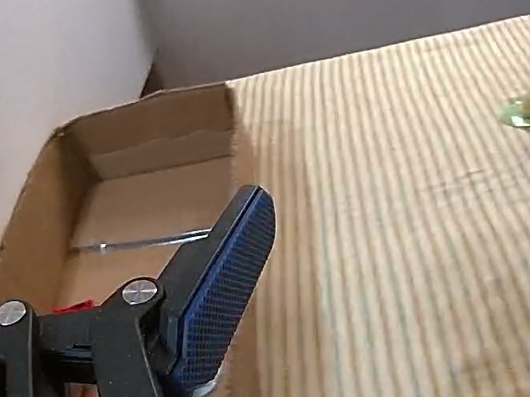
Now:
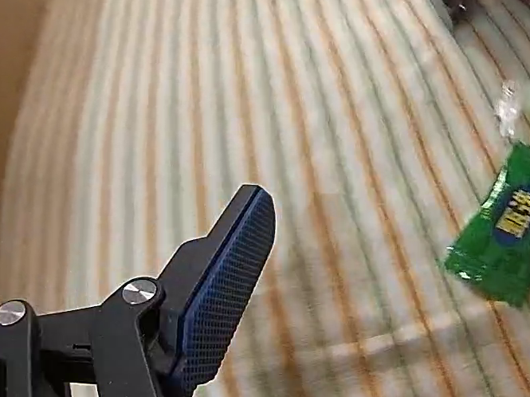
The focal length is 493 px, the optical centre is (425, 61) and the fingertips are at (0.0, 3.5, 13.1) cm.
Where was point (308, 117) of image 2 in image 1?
[484, 277]
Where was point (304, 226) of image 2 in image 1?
[487, 340]
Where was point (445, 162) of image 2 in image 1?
out of view
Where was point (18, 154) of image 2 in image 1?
[265, 299]
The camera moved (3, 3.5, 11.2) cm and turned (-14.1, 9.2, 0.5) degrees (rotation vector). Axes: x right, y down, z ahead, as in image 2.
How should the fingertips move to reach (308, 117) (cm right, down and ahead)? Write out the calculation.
Same point in image 1: (484, 277)
Lens distortion: too large to triangulate
Estimated depth: about 16.0 cm
Right of the camera = (x - centre x) * depth / focal length = (308 - 425) * 16.0 / 493 = -3.8 cm
Down from the camera = (y - centre y) * depth / focal length = (117 - 61) * 16.0 / 493 = 1.8 cm
Offset = (right, down, depth) - fingertips = (-3.8, 1.8, 16.0) - (0.0, 3.5, 13.1) = (-3.8, -1.7, 2.9) cm
Between the fingers? no
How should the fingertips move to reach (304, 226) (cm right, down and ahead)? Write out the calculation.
Same point in image 1: (487, 340)
Lens distortion: too large to triangulate
Estimated depth: about 13.3 cm
Right of the camera: about -3.5 cm
Down from the camera: about 4.7 cm
Offset = (right, down, depth) - fingertips = (-3.5, 4.7, 13.3) - (0.0, 3.5, 13.1) = (-3.5, 1.2, 0.2) cm
Between the fingers? maybe
